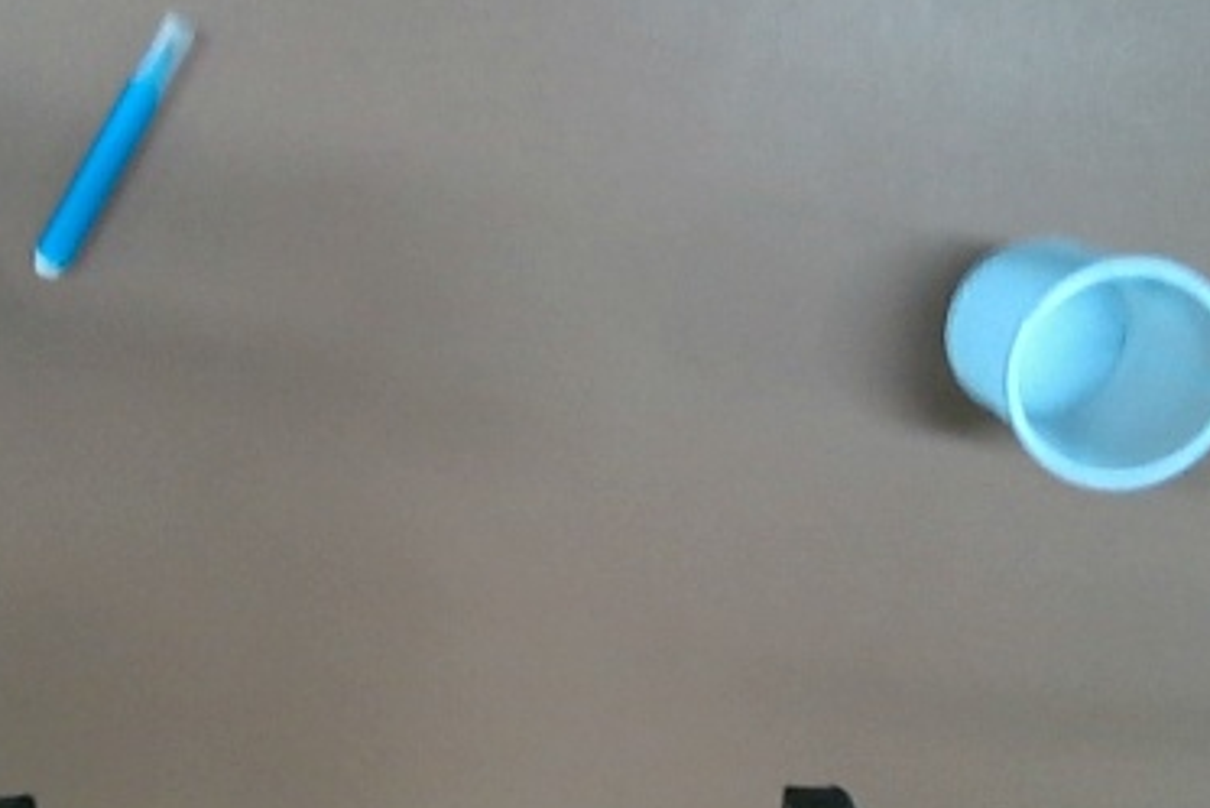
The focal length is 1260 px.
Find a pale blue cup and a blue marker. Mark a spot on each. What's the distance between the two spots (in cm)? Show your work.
Pale blue cup: pixel (1107, 358), depth ≈ 57.3 cm
Blue marker: pixel (141, 98), depth ≈ 56.4 cm
Offset in the image plane ≈ 45.5 cm
Depth offset = 57.3 − 56.4 = 0.9 cm
Total distance = √(offset in the image plane² + depth offset²) = √(45.5² + 0.9²) = 45.5 cm
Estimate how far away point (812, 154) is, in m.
0.562
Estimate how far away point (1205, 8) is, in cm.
53.8
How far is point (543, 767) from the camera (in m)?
0.643
